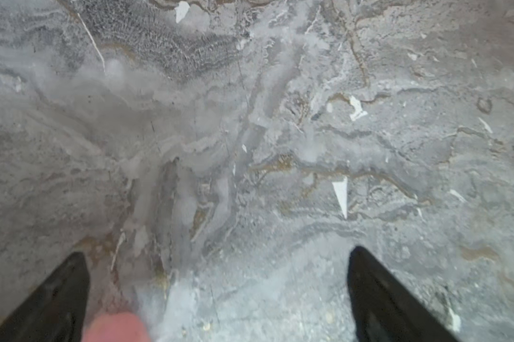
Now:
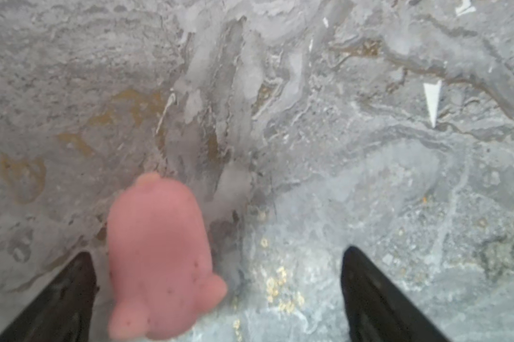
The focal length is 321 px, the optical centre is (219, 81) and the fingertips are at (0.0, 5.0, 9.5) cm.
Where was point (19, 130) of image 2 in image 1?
out of view
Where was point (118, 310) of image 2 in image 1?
out of view
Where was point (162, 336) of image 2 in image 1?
out of view
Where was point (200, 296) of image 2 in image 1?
out of view
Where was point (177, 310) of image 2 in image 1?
out of view
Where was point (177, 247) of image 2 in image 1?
out of view
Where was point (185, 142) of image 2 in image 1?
[136, 273]
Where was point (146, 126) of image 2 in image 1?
[102, 265]
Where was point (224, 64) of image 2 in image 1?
[163, 199]
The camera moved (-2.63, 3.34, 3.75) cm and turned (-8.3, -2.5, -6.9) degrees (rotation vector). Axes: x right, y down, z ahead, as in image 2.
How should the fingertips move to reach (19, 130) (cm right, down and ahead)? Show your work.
Match in image 1: out of view, so can't triangulate
Depth by eye ≈ 10.5 cm
Right of the camera = (x - centre x) · depth / focal length = (19 - 219) · 10.5 / 321 = -6.5 cm
Down from the camera = (y - centre y) · depth / focal length = (130 - 81) · 10.5 / 321 = 1.6 cm
Offset = (right, down, depth) - fingertips = (-6.5, 1.6, 10.5) - (0.0, 5.0, 9.5) = (-6.5, -3.4, 1.0) cm
Between the fingers? no
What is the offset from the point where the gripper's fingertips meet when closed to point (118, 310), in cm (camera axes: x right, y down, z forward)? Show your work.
Match in image 1: out of view, so can't triangulate
Depth by eye ≈ 8.7 cm
Right of the camera ≈ -2.7 cm
Down from the camera ≈ 5.8 cm
Offset = (right, down, depth) - fingertips = (-2.7, 5.8, 8.7) - (0.0, 5.0, 9.5) = (-2.7, 0.8, -0.8) cm
Between the fingers? maybe
